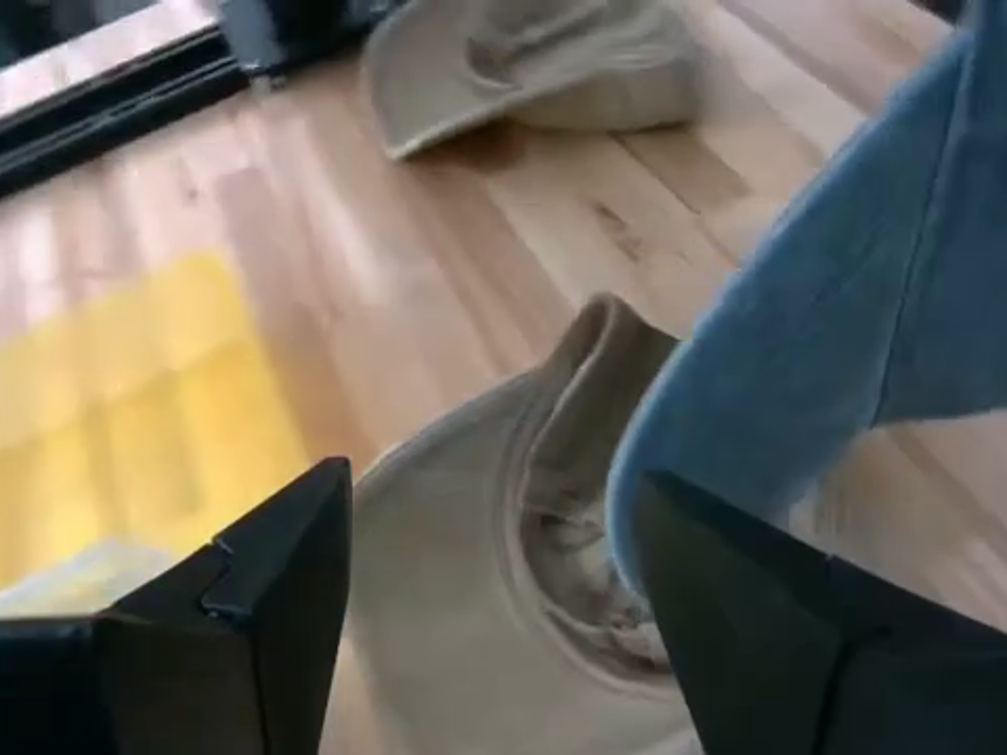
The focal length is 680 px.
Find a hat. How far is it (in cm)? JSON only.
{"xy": [582, 63], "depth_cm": 44.9}
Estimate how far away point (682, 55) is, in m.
0.444
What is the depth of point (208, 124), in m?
0.539
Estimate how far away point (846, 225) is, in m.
0.131
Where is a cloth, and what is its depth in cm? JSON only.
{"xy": [922, 305], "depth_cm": 14.3}
